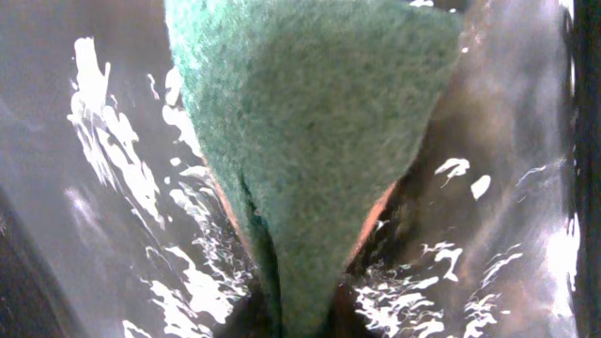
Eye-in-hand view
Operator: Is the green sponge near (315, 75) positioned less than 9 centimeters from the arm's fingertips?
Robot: Yes
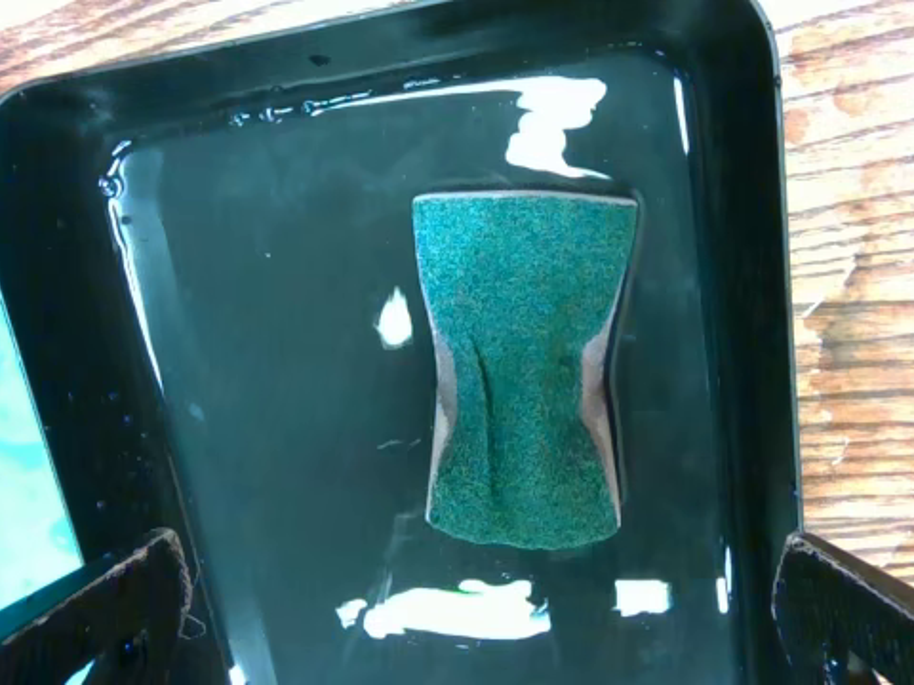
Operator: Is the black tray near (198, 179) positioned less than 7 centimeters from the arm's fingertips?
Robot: No
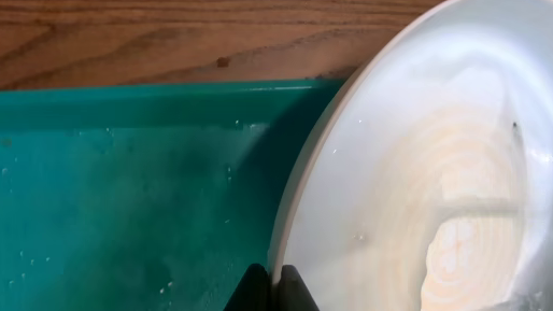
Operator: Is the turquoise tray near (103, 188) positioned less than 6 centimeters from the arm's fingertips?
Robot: No
